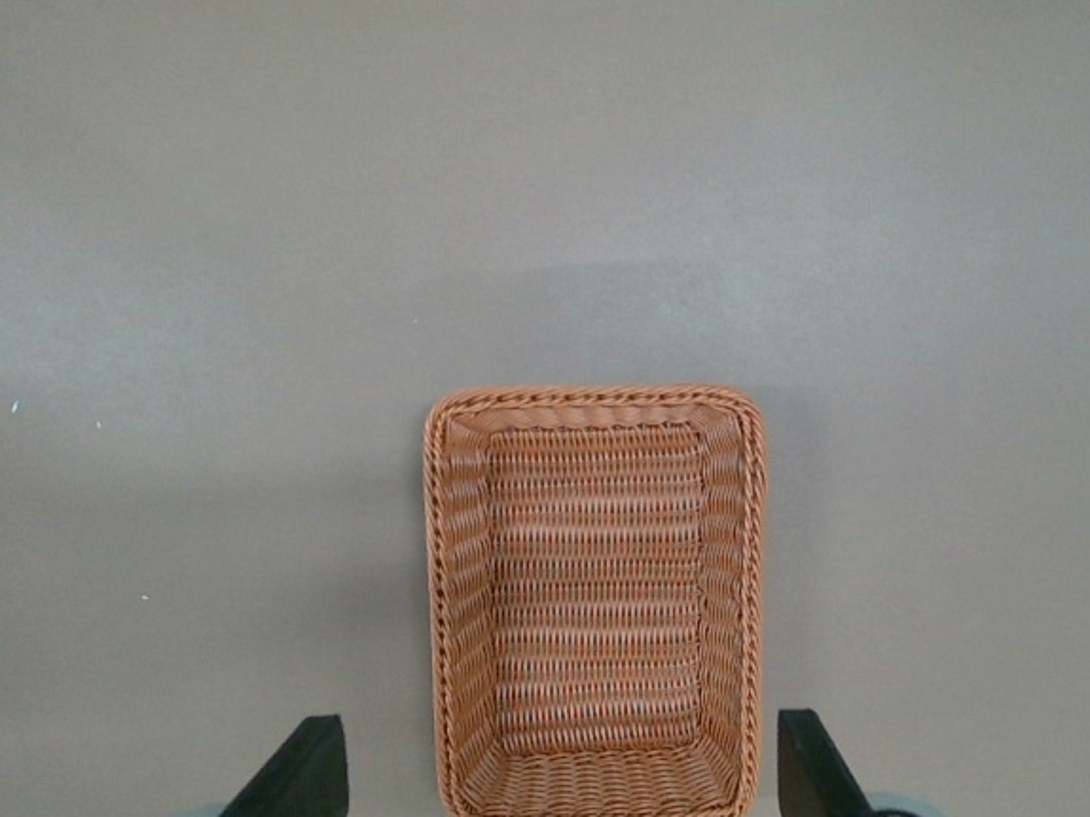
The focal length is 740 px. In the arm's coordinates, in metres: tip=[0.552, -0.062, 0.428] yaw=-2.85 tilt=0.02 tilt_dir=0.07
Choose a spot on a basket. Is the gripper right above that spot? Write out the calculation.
Basket: pixel (465, 626)
Where the gripper would land: (605, 474)
Error right in the image ≈ -0.109 m
Error up in the image ≈ -0.113 m
Image right, in the arm's axes = (cos(yaw), sin(yaw)) = (cos(-2.85), sin(-2.85)) = (-0.958, -0.287)
Image up, in the arm's axes = (-sin(yaw), cos(yaw)) = (0.287, -0.958)
Move = error right × image right + error up × image up = -0.109 × (-0.958, -0.287) + (-0.113) × (0.287, -0.958) = (0.072, 0.140) m
New position = tip + move = (0.552, -0.062) + (0.072, 0.140) = (0.624, 0.078) m
Length of the move = √(0.072² + 0.140²) = 0.157 m
Lined up (within 0.02 m)? 0.157 ≥ 0.02, so no
